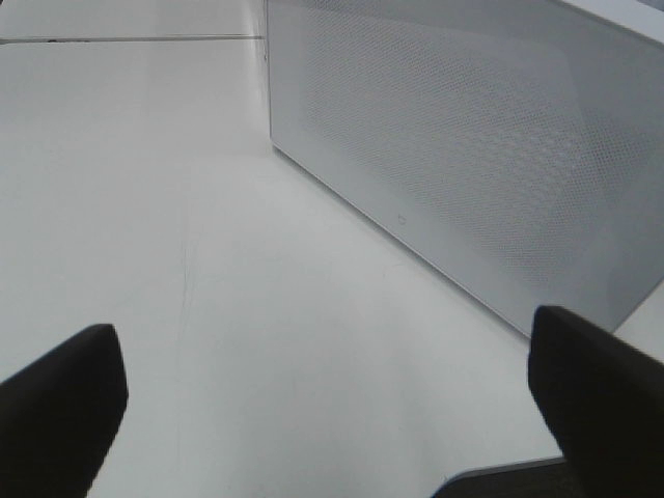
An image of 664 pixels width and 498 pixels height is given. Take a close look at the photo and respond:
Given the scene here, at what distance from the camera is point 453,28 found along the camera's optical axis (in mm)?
313

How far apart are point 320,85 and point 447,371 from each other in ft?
0.83

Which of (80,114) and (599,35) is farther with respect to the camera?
(80,114)

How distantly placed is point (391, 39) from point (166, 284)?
261mm

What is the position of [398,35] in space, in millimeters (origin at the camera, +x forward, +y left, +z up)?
(347, -46, 129)

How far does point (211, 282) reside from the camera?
43.1cm

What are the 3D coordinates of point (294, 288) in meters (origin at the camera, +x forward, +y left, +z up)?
(0.431, 0.030, -0.053)

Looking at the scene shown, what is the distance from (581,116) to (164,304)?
325 millimetres

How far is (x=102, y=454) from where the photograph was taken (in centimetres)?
11.0

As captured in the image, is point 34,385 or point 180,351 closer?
point 34,385

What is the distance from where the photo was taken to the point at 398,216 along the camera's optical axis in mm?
448

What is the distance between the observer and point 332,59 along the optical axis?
0.41 meters

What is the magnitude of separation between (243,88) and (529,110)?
0.40m

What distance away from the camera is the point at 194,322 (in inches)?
15.92

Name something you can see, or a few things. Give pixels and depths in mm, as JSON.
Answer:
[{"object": "microwave door", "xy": [466, 156], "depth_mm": 356}]

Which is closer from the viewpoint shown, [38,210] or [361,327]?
[361,327]

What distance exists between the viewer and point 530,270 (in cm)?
36.6

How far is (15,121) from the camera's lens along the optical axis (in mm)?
552
